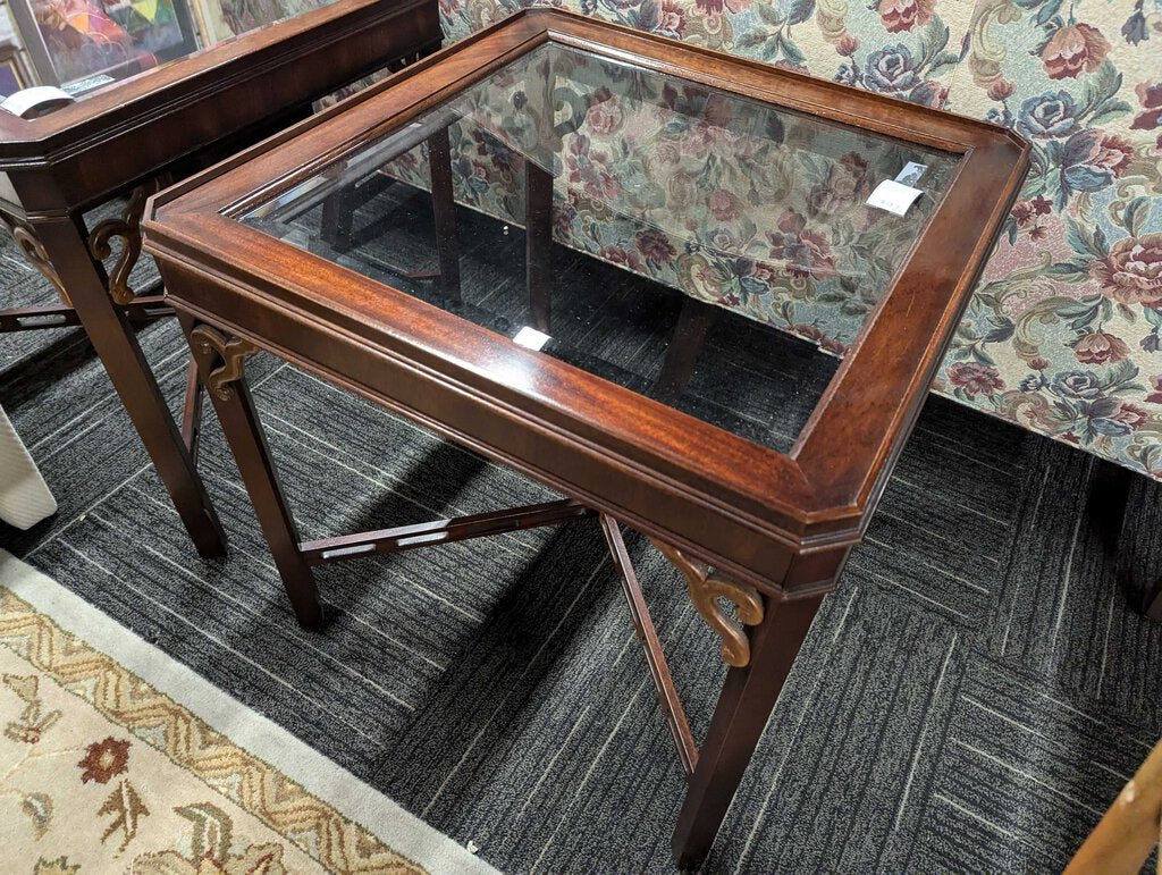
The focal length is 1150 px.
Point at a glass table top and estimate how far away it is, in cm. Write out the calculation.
Position in the image: (630, 229)
Opposite edges: (241, 217), (898, 270)
Size in the image = √((898 - 241)² + (270 - 217)²) = 659 px
Actual size ≈ 52.0 cm
Depth = focal length × actual size / size in the image = 1150 × 52.0 / 659 = 90.7 cm
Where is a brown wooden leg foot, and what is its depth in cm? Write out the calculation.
Position in the image: (129, 375)
Opposite edges: (50, 219), (220, 553)
Size in the image = √((220 - 50)² + (553 - 219)²) = 375 px
Actual size ≈ 33.8 cm
Depth = focal length × actual size / size in the image = 1150 × 33.8 / 375 = 103.7 cm
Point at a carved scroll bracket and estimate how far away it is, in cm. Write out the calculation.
Position in the image: (712, 606)
Opposite edges: (651, 538), (749, 663)
Size in the image = √((749 - 651)² + (663 - 538)²) = 159 px
Actual size ≈ 10.3 cm
Depth = focal length × actual size / size in the image = 1150 × 10.3 / 159 = 74.5 cm
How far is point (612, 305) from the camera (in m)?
0.851
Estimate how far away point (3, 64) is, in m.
0.944
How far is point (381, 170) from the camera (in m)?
0.908
